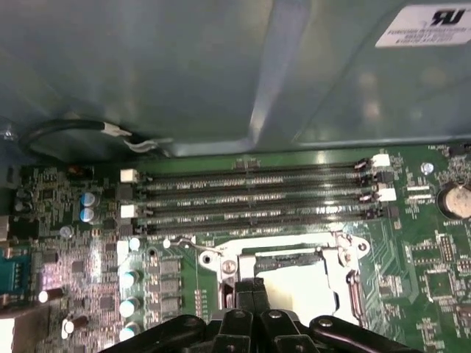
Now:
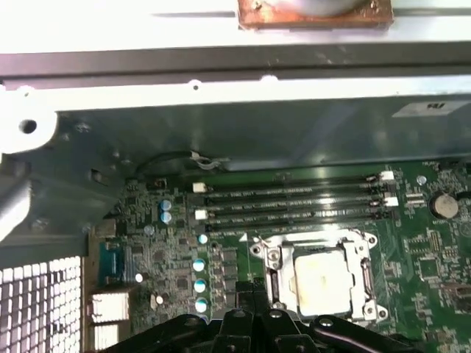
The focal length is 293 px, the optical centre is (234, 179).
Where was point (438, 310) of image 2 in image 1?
[454, 342]
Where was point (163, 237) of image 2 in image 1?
[85, 242]
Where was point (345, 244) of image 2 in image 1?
[325, 252]
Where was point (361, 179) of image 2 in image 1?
[348, 167]
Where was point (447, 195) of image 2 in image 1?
[461, 188]
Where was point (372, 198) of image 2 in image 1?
[361, 191]
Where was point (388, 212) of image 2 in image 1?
[382, 209]
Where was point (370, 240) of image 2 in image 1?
[360, 247]
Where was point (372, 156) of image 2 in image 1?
[360, 135]
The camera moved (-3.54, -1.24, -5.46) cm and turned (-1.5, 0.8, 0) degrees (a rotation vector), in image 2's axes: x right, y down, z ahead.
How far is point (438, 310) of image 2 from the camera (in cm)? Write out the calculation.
Same point in image 1: (454, 342)
Lens distortion: small
Corrected for the turn = (454, 342) rotated by (1.5, -0.8, 0) degrees = (445, 331)
Shift in y = 331 − 310 = 21 px
Pixels from centre = 331 − 179 = 152 px
Depth = (focal length × move down − pixels from centre × move ahead) / shift = (293 × (-1.24) − 152 × (-5.46)) / 21 = (-363.32 − (-829.92)) / 21 = 466.6 / 21 = 22.2 cm
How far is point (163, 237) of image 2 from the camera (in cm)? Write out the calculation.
Same point in image 1: (85, 242)
Lens distortion: small
Corrected for the turn = (85, 242) rotated by (1.5, -0.8, 0) degrees = (81, 234)
Shift in x = 81 − 163 = -82 px
Pixels from centre = 81 − 234 = -153 px
Depth = (focal length × move right − pixels from centre × move ahead) / shift = (293 × (-3.54) − (-153) × (-5.46)) / (-82) = (-1037.22 − 835.38) / (-82) = -1872.6 / (-82) = 22.8 cm
